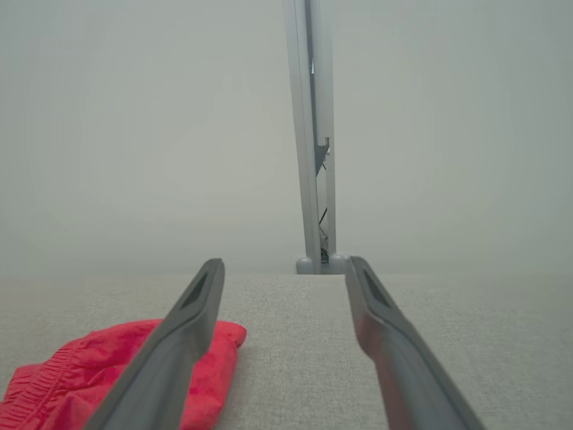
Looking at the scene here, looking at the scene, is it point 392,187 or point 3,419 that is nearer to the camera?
point 3,419

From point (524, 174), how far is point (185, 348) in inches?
28.10

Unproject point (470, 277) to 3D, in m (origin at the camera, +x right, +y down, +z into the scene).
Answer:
(0.231, 0.079, 0.377)

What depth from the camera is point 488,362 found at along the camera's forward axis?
0.240m

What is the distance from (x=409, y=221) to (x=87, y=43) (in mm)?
737

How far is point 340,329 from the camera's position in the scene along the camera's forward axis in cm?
29.3

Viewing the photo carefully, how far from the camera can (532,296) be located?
12.93 inches

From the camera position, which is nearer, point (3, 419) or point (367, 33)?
point (3, 419)

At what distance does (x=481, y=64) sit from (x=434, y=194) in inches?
9.29

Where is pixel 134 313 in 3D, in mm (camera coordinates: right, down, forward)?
(-181, 117, 347)

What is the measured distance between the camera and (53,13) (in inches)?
22.76

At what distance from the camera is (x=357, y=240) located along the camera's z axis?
2.279ft

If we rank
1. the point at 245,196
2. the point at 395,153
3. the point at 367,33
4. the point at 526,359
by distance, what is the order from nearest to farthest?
the point at 526,359 → the point at 367,33 → the point at 395,153 → the point at 245,196

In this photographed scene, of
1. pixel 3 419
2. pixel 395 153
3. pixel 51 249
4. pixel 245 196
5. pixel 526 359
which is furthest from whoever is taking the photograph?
pixel 51 249

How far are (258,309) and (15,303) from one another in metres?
0.359

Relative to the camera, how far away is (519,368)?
233 mm

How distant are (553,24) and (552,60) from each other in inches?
2.19

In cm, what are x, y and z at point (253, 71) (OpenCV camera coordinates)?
(-6.3, -26.5, 58.4)

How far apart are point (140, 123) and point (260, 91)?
0.263 metres

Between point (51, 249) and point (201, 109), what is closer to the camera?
point (201, 109)

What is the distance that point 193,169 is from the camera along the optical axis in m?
0.665

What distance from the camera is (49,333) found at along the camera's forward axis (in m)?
0.324

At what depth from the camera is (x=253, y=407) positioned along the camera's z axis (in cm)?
21.6
